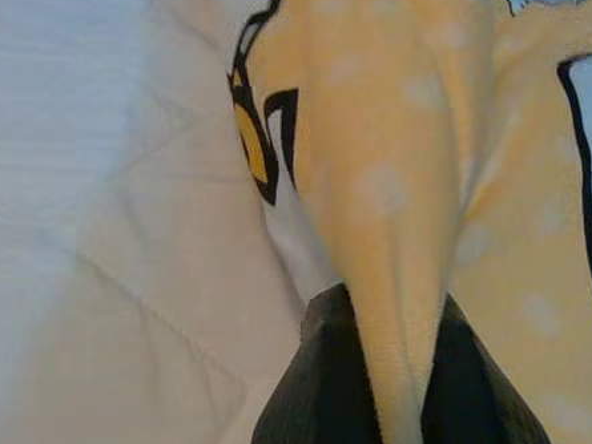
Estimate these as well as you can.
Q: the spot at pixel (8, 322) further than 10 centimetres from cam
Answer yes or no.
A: yes
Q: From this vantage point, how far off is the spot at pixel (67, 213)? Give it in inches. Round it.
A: 8 inches
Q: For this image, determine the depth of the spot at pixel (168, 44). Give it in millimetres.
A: 280 millimetres
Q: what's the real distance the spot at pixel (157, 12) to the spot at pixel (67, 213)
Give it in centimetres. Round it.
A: 14 centimetres
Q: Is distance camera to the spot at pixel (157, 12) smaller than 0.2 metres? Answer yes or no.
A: no
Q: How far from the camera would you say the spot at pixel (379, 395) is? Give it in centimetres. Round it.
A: 6 centimetres
